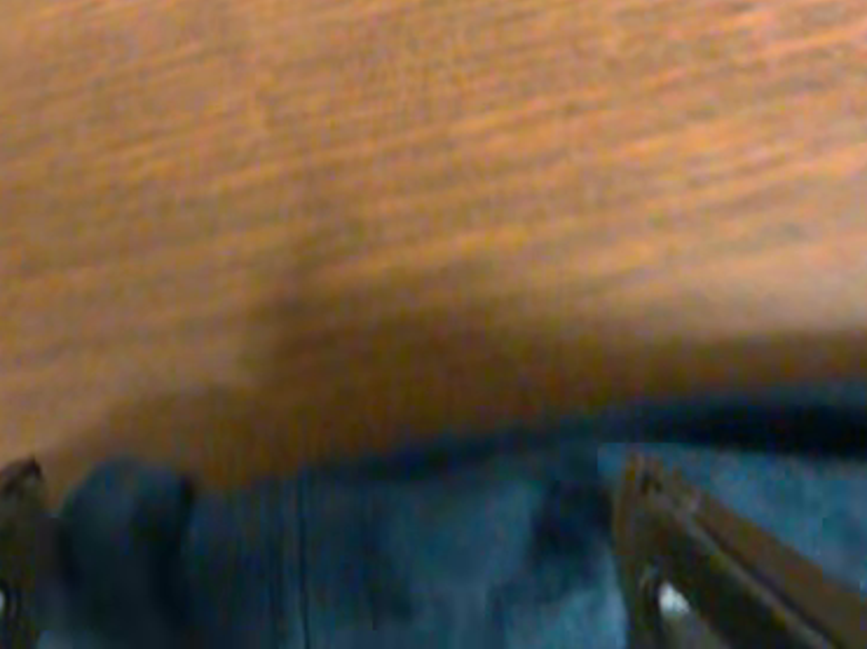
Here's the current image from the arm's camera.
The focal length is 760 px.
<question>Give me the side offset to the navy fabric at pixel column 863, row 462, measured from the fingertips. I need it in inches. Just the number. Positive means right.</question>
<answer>3.5</answer>
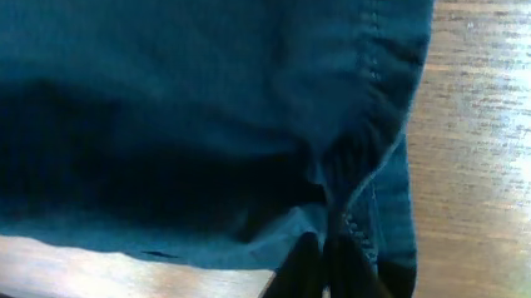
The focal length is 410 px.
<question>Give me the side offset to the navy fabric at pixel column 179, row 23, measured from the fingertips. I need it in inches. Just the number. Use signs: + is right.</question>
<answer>-1.3</answer>
